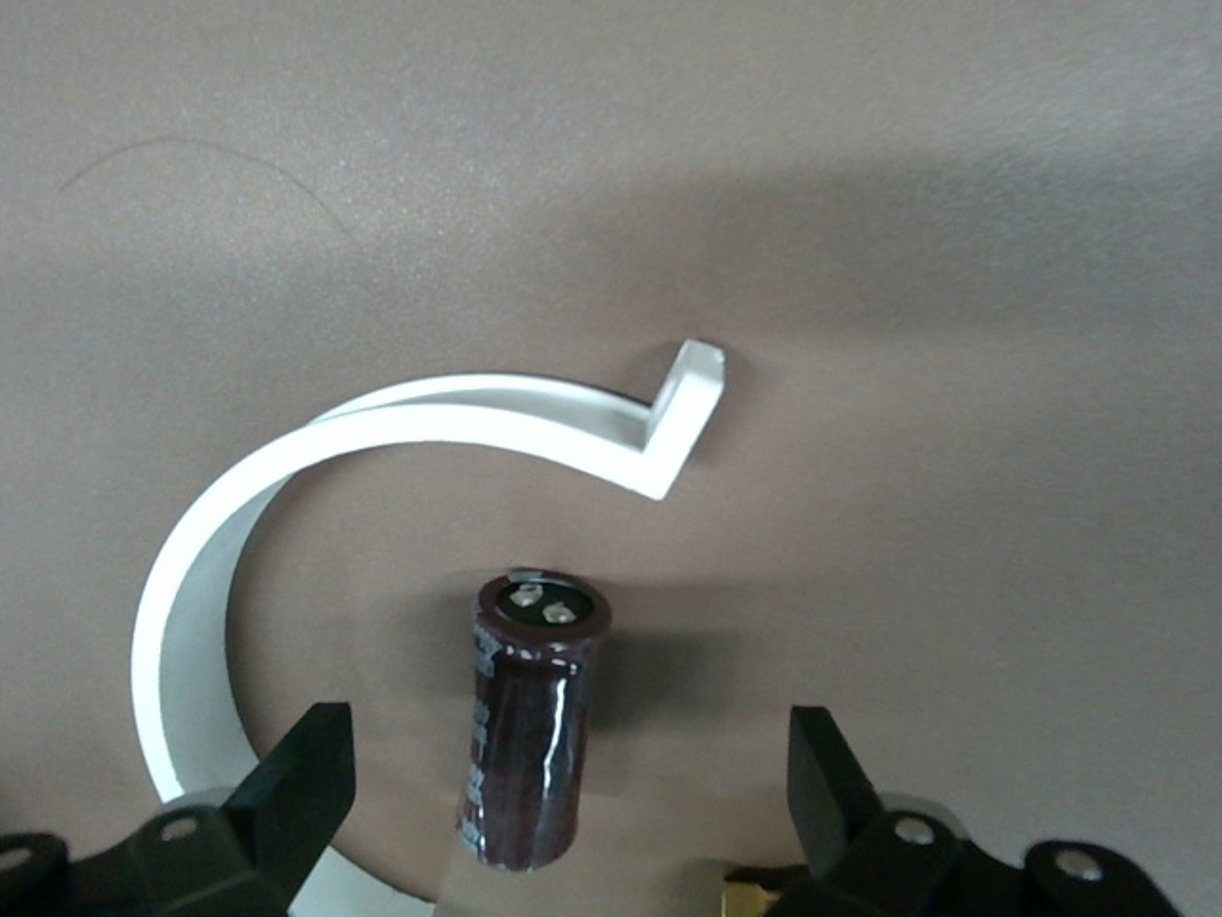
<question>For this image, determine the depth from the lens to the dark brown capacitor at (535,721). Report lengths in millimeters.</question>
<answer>Estimated at 153 mm.</answer>
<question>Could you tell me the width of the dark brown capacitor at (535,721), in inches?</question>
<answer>1.0 in wide.</answer>
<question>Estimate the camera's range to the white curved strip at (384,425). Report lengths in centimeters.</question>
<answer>About 13.8 cm from the camera.</answer>
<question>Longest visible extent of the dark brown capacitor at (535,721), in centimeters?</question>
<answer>Maybe 6.8 cm.</answer>
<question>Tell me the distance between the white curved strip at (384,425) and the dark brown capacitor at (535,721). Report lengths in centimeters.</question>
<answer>They're about 6.8 cm apart.</answer>
